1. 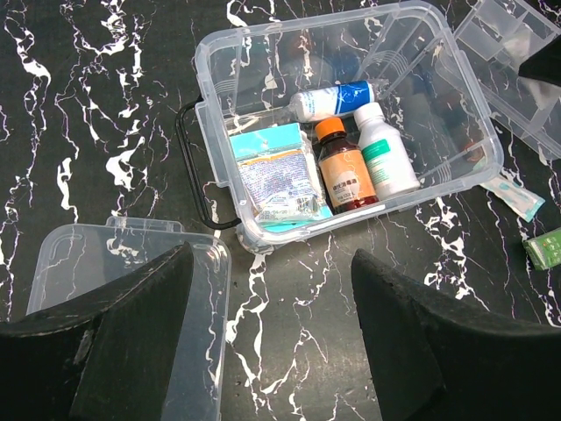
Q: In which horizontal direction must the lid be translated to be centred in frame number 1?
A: left
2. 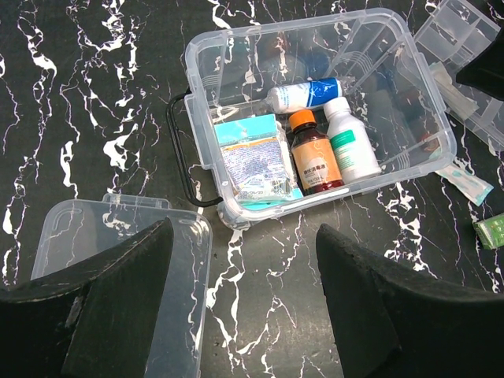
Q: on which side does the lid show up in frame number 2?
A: right
